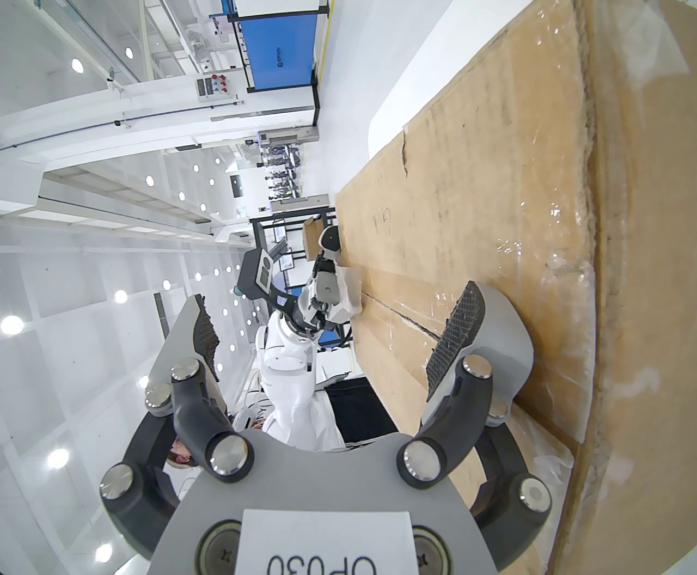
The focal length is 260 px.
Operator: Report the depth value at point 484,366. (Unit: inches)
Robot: About 2.8 in from the camera.
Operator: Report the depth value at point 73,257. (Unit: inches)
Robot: About 124.3 in from the camera.
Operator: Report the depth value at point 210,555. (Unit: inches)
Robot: About 1.7 in from the camera.
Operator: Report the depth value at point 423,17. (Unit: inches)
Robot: About 51.0 in from the camera.
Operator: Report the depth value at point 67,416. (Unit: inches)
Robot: About 105.0 in from the camera.
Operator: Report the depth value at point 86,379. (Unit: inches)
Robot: About 116.9 in from the camera.
